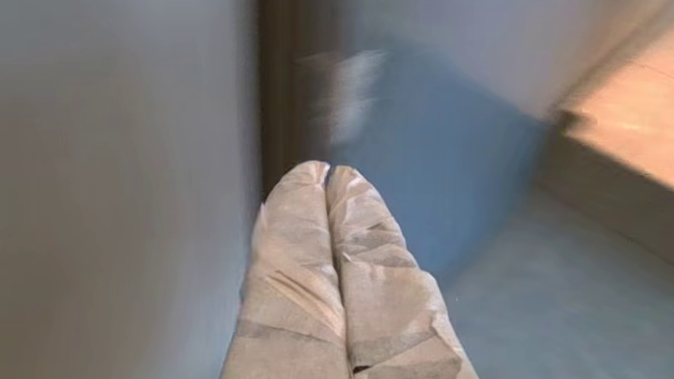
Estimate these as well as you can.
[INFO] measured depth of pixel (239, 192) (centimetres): 67
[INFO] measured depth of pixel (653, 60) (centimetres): 178
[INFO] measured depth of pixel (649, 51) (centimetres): 181
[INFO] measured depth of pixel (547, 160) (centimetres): 149
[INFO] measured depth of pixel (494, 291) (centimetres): 124
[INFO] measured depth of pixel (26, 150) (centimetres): 42
